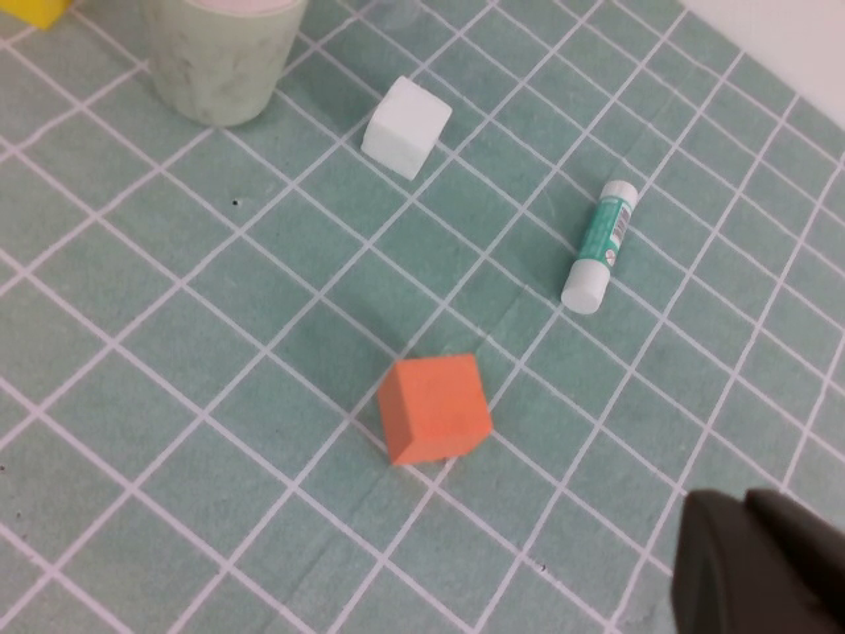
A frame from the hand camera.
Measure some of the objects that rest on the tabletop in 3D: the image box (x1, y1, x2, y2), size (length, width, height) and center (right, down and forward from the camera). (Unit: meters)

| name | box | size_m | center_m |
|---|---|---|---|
| orange cube | [378, 354, 492, 465] | [0.038, 0.038, 0.039] | [0.002, 0.044, 0.351] |
| white cube | [362, 77, 452, 180] | [0.034, 0.034, 0.031] | [-0.010, -0.097, 0.425] |
| green glue stick | [561, 181, 639, 314] | [0.084, 0.021, 0.022] | [0.095, -0.038, 0.439] |

